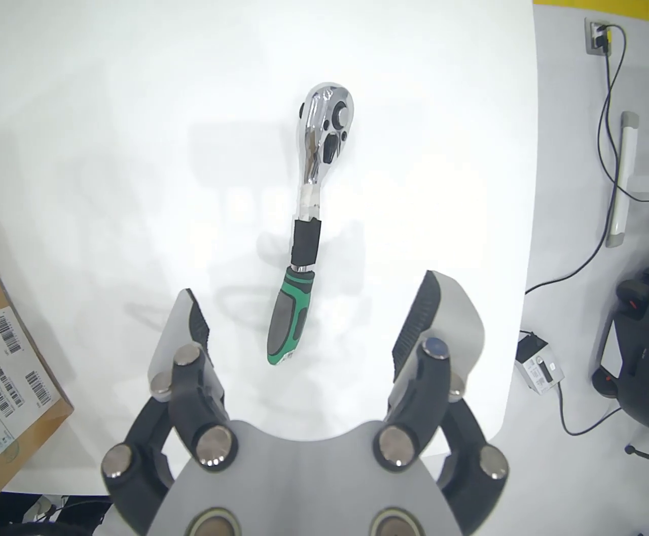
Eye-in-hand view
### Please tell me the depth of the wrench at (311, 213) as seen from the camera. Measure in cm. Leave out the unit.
17

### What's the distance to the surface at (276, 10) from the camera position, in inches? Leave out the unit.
6

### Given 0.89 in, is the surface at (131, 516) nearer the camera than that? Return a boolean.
false

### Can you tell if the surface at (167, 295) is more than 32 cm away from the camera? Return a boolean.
false

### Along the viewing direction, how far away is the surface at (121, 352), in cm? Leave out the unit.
21

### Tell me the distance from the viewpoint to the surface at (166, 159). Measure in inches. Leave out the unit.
7

